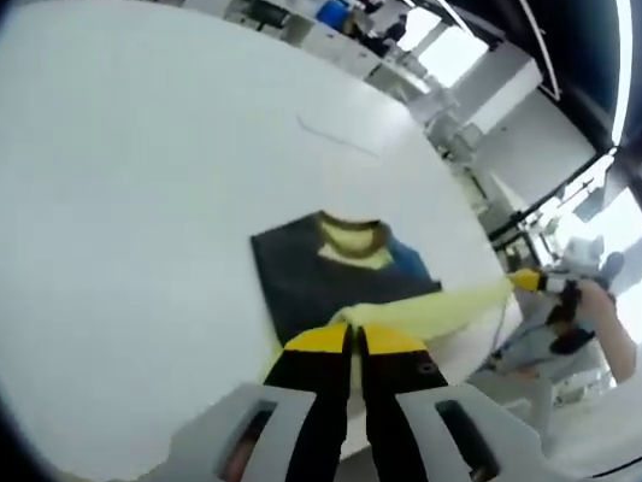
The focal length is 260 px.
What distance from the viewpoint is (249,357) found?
0.236m

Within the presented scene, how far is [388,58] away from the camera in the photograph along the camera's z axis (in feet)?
7.320

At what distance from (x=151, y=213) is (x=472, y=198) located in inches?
181.98

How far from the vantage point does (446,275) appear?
515 millimetres

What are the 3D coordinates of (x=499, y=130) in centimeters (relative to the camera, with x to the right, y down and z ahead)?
(367.1, -224.9, 400.4)

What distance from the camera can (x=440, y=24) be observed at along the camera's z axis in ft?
15.982

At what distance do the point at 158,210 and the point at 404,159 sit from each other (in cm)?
69.2

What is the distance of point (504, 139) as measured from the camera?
12.889ft

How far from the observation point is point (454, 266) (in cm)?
55.8

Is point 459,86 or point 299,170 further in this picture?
point 459,86

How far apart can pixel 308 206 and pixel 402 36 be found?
4933 millimetres

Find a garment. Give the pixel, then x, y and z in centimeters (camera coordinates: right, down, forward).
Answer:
[330,277], at (1.2, 4.8, 33.6)

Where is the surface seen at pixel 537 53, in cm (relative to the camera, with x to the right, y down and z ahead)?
(360.6, -314.0, 221.7)

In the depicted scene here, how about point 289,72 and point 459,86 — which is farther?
point 459,86

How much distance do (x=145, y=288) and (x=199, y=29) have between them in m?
0.781

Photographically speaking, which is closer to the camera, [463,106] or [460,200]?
[460,200]

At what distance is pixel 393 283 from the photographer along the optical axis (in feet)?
1.292

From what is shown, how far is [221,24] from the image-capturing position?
607 mm
